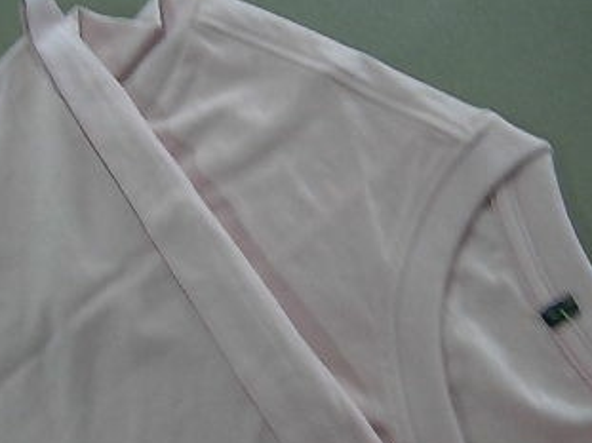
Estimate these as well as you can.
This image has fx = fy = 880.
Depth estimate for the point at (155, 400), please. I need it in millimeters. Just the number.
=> 339
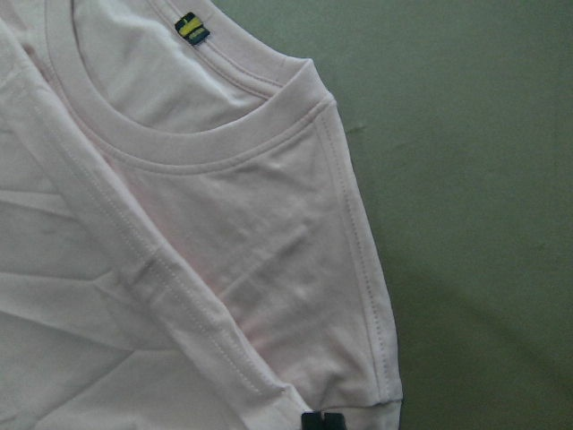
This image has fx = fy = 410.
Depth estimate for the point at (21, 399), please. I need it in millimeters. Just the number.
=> 203
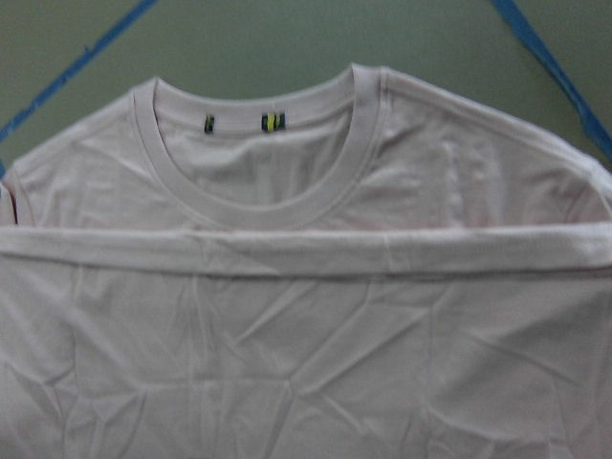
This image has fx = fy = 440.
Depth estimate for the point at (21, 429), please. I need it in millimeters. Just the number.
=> 363
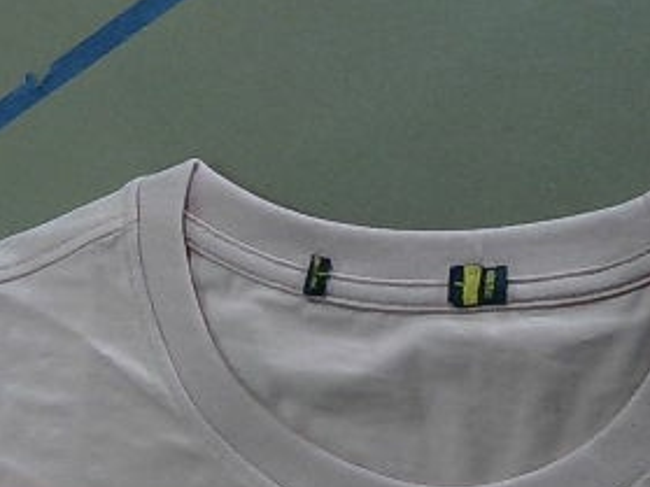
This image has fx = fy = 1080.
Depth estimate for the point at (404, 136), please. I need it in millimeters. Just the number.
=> 326
